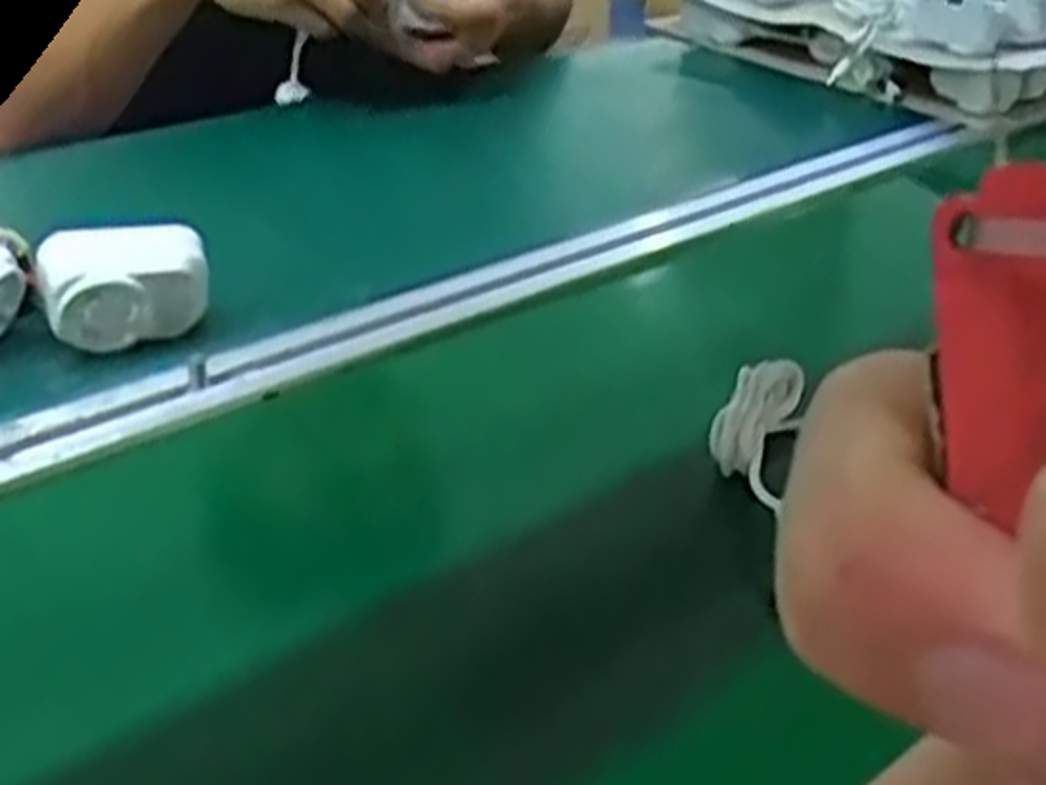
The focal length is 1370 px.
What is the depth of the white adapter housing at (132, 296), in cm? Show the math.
Edges: (36, 286), (209, 286)
Physical size ≈ 7.8 cm
Size in pixels = 209 - 36 = 173 px
Distance = focal length * physical size / size in pixels = 1370 * 7.8 / 173 = 61.8 cm
